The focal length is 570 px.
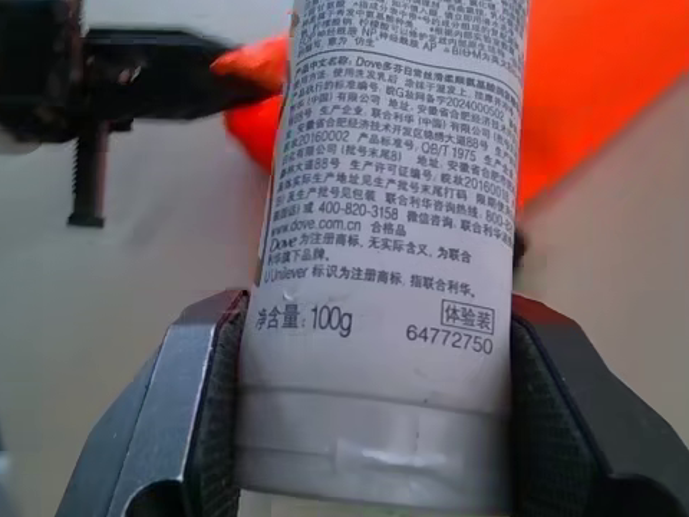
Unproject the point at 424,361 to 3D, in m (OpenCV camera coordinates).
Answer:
(0.010, 0.013, 0.071)

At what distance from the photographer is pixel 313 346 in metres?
0.07

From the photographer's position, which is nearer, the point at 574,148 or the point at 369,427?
the point at 369,427

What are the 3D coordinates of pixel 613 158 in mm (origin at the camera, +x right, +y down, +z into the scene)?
(87, -32, 188)

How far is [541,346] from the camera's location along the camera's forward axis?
74 millimetres

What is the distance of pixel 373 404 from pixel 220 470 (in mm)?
20

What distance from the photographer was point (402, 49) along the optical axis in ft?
0.28

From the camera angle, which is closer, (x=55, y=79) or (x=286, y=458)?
(x=286, y=458)

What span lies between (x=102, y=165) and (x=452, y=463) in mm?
189

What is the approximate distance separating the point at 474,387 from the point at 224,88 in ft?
0.54

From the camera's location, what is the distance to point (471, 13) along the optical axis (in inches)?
3.54

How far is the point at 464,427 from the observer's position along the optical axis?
71 mm

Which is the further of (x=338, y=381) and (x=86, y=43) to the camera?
(x=86, y=43)

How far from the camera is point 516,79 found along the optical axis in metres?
0.09

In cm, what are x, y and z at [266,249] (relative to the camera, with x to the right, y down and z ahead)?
(-1.2, -0.1, 8.5)

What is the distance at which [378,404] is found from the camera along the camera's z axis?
0.07 metres

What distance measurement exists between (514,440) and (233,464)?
3.8 centimetres

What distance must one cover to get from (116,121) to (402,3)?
15.4 centimetres

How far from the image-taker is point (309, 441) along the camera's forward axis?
69mm

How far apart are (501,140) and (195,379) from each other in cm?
5.8

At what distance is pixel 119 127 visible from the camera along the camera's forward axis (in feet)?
0.72
